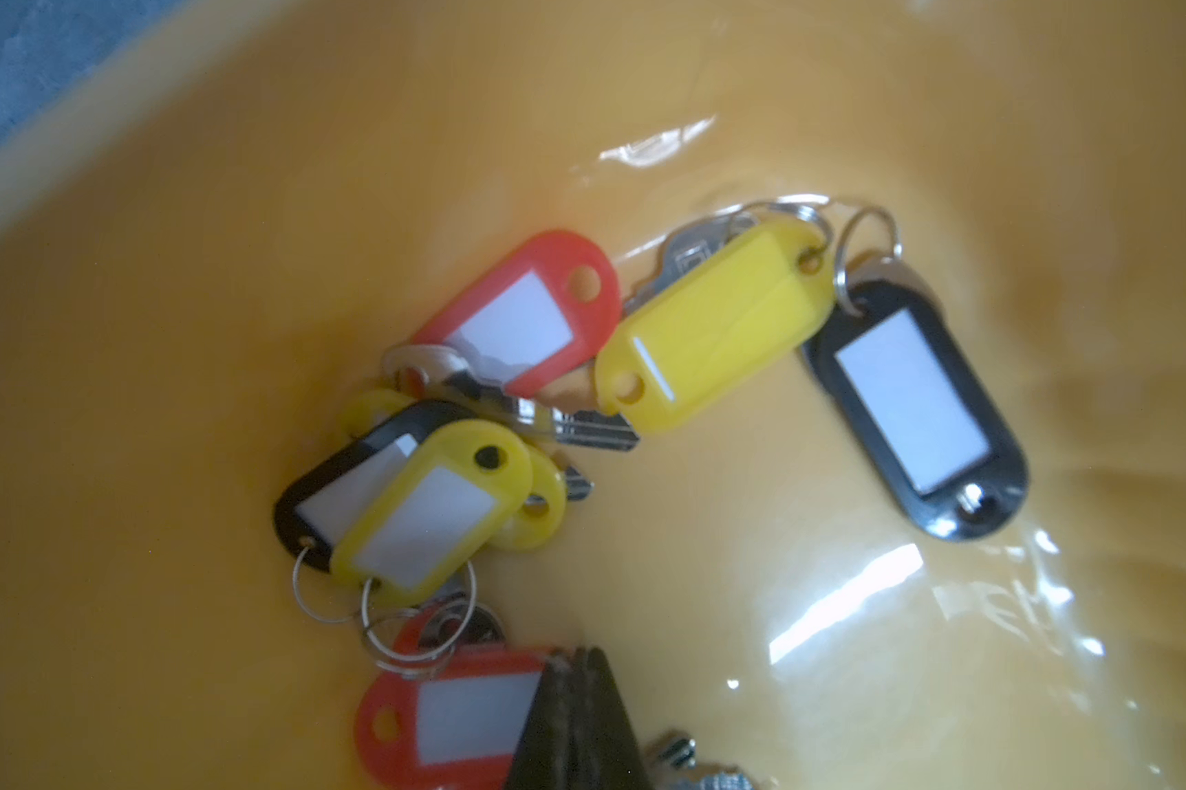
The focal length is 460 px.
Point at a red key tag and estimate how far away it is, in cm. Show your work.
Position in the image: (534, 318)
Endpoints: (472, 369), (608, 260)
Apparent span = √((608 − 472)² + (369 − 260)²) = 174 px
Actual span ≈ 3.2 cm
Depth = focal length × actual span / apparent span = 460 × 3.2 / 174 = 8.5 cm
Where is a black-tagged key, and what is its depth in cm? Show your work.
Position in the image: (896, 375)
Endpoints: (860, 317), (996, 529)
Apparent span = √((996 − 860)² + (529 − 317)²) = 252 px
Actual span ≈ 4.4 cm
Depth = focal length × actual span / apparent span = 460 × 4.4 / 252 = 8.0 cm
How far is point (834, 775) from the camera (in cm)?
9.5
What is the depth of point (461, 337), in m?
0.089
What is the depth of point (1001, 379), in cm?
8.5
